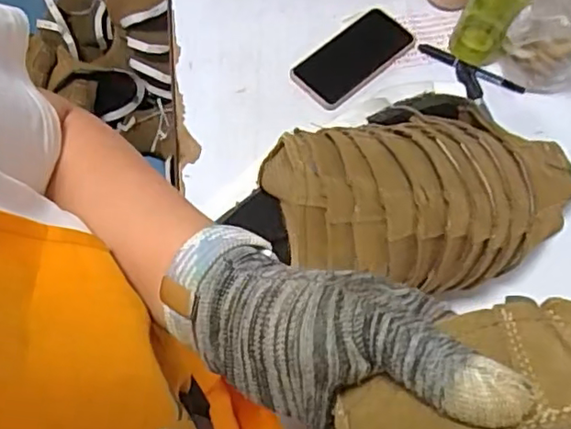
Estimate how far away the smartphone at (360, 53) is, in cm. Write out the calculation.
Opposite edges: (307, 93), (397, 22)
Physical size parallel to the image plane ~ 15.3 cm
Size in the image = sqrt((397 - 307)**2 + (93 - 22)**2) = 115 px
Focal length ~ 610 px
Distance from the camera = focal length * physical size / size in the image = 610 * 15.3 / 115 = 81.2 cm
